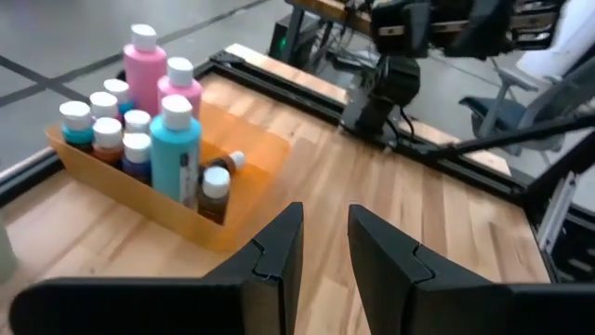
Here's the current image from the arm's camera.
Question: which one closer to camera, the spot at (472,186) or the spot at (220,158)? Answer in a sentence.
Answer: That's the spot at (220,158).

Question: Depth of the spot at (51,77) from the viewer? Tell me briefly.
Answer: Looks like 169.4 cm.

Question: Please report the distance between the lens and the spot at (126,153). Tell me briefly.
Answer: Roughly 32.4 cm from the viewpoint.

